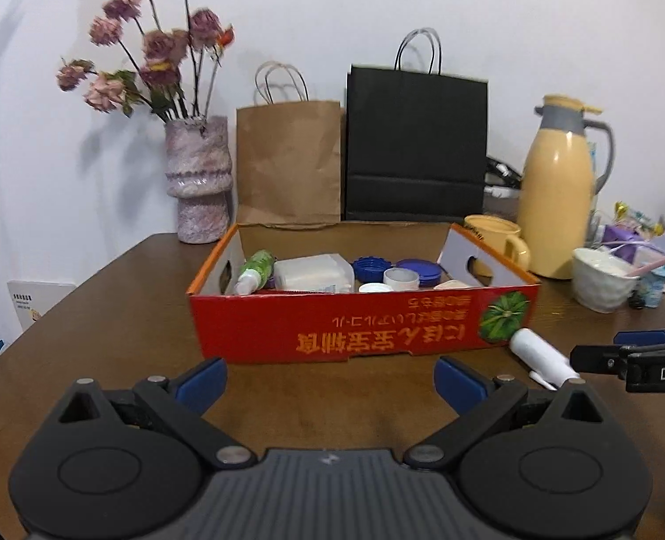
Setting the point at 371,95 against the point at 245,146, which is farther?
the point at 245,146

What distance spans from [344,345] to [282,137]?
1.431 feet

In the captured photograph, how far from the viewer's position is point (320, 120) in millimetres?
553

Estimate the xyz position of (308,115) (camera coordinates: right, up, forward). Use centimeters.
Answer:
(-4.4, 28.0, 55.2)

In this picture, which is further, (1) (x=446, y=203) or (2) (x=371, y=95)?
(1) (x=446, y=203)

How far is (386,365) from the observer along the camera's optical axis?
28.0 cm

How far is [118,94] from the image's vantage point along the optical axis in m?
0.408

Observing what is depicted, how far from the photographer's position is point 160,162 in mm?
636

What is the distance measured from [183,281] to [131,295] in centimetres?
7.9

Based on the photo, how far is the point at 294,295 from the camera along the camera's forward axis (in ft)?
0.825

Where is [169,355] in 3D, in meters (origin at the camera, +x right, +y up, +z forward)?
(-0.156, -0.081, 0.282)

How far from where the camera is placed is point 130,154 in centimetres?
62.5

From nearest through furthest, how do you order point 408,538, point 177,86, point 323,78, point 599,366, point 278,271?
point 408,538
point 599,366
point 278,271
point 177,86
point 323,78

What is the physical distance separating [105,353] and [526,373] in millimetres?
415

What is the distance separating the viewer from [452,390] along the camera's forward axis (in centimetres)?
11.9

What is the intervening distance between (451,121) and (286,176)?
311 mm

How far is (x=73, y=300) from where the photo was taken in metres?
0.364

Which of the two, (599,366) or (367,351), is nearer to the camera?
(599,366)

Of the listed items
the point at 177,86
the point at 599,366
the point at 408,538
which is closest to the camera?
the point at 408,538

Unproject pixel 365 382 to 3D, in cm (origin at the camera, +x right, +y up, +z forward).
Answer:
(2.7, -9.2, 26.0)

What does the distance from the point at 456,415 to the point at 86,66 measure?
78.9 cm

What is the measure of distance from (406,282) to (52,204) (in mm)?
929

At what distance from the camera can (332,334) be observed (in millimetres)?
270
